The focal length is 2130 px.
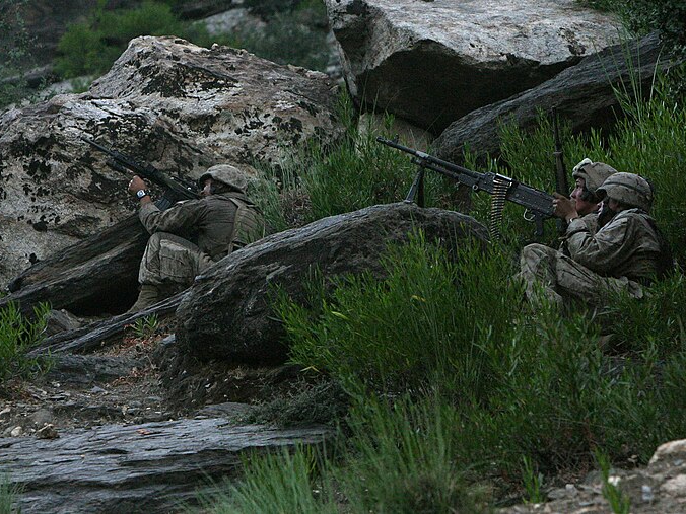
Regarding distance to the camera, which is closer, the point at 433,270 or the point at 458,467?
the point at 458,467

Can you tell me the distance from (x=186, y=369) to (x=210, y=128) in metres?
9.82

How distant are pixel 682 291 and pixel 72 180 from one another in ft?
38.0

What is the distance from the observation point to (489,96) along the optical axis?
76.0 feet

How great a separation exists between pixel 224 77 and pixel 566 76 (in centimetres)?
543

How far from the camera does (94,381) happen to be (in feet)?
48.4

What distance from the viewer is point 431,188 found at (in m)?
19.1

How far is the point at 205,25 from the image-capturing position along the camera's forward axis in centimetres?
4579

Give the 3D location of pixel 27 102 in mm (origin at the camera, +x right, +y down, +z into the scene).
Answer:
(-5577, -2730, 37745)

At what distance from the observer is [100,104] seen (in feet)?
77.6

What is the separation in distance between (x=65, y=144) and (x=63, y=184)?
0.43 metres

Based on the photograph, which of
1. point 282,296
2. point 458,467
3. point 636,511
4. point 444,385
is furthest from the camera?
point 282,296

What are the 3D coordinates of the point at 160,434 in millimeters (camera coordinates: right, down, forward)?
(-905, 883, 10604)

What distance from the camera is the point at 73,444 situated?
34.4 ft

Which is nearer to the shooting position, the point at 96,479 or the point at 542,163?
the point at 96,479

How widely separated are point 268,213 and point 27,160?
3.72m

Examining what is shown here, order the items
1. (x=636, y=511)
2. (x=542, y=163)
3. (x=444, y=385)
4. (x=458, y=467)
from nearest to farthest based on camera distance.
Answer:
(x=636, y=511) < (x=458, y=467) < (x=444, y=385) < (x=542, y=163)

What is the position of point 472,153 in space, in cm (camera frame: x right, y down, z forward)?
(120, -96, 1981)

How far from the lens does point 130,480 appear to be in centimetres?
925

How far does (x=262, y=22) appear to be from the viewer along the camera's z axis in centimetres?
4858

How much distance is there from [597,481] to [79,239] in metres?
15.8

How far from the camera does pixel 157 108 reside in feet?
77.5
